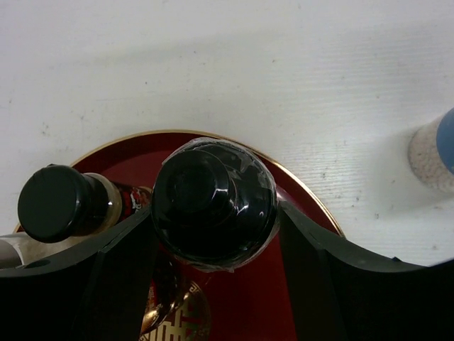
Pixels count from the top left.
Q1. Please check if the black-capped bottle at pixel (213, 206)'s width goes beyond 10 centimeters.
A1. no

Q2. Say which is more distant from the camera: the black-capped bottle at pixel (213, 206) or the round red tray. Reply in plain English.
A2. My answer is the round red tray.

